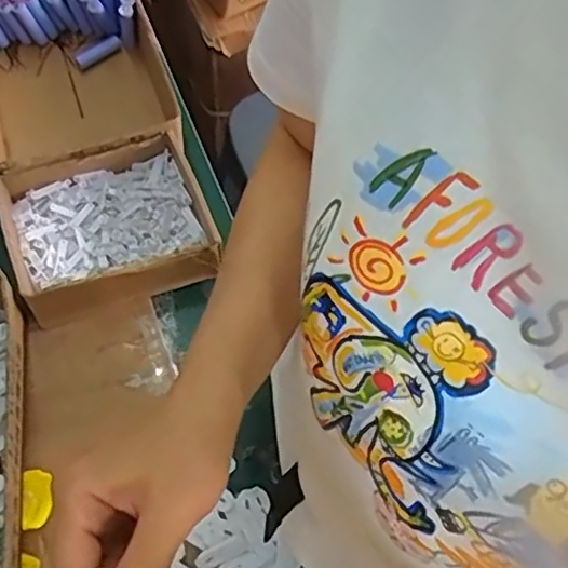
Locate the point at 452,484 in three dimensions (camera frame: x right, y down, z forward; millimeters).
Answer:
(63, 75, 250)

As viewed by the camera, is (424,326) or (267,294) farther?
(267,294)

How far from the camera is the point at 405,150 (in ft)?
0.80

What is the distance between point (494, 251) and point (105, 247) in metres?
0.55

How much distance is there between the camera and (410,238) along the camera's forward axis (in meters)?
0.25

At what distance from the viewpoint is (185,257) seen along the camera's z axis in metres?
0.68

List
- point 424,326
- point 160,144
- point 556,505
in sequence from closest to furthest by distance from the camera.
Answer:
point 556,505, point 424,326, point 160,144

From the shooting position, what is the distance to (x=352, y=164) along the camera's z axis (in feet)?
0.84

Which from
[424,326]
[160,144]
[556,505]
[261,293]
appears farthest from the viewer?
[160,144]

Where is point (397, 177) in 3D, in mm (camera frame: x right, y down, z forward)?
(42, -39, 246)

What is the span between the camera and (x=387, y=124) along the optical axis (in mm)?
246

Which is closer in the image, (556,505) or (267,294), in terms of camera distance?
(556,505)

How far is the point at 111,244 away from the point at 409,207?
1.747 ft

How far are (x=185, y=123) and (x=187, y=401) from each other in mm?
478

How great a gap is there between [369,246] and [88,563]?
0.614 feet

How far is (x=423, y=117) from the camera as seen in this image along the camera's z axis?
0.24 meters

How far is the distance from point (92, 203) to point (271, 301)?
1.384ft

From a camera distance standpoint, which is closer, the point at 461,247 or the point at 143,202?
the point at 461,247

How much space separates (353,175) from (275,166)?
16.9 cm

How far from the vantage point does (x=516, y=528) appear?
0.23 metres

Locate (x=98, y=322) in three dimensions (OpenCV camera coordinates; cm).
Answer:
(-19.7, 4.1, 68.6)

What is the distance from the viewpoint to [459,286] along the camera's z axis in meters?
0.24

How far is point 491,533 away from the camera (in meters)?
0.24
